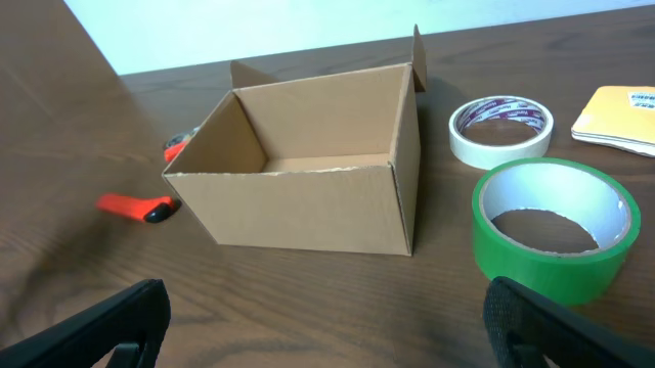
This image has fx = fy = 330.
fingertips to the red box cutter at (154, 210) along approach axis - 259 mm
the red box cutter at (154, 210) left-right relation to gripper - left
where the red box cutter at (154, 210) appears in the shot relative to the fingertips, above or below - above
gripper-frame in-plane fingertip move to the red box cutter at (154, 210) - 198 mm left, 115 mm down
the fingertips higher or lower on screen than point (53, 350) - higher
